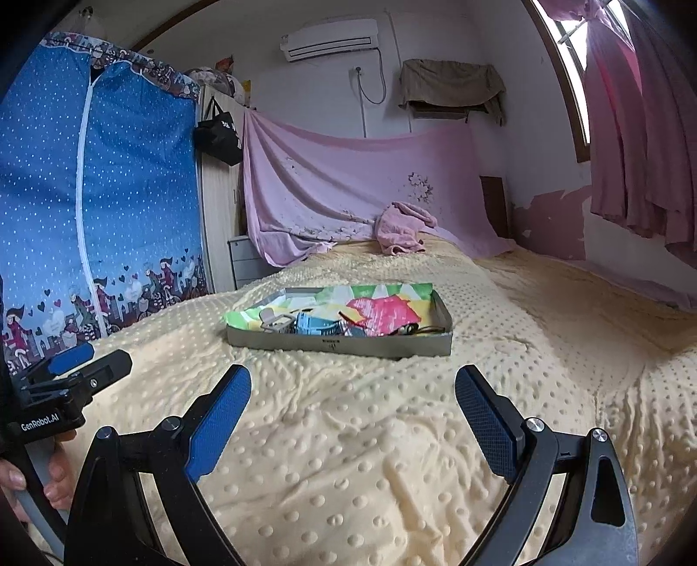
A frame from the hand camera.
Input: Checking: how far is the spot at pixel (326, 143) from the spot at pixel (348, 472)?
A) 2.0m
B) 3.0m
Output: A) 2.0m
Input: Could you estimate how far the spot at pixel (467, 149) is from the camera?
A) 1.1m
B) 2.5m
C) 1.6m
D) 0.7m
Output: C) 1.6m
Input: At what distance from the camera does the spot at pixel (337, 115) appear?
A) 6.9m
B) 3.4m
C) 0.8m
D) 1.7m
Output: D) 1.7m
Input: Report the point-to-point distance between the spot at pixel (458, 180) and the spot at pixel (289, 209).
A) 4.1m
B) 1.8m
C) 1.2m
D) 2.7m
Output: C) 1.2m
